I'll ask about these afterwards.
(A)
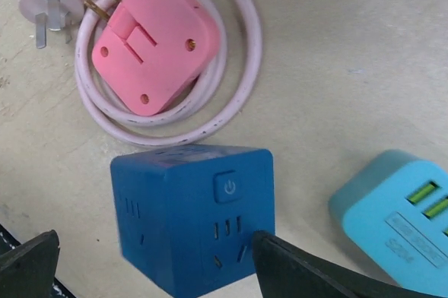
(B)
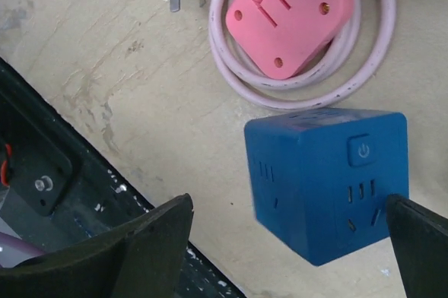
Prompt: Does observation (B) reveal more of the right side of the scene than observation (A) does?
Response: no

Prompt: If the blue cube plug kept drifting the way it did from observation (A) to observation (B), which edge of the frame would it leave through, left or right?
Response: right

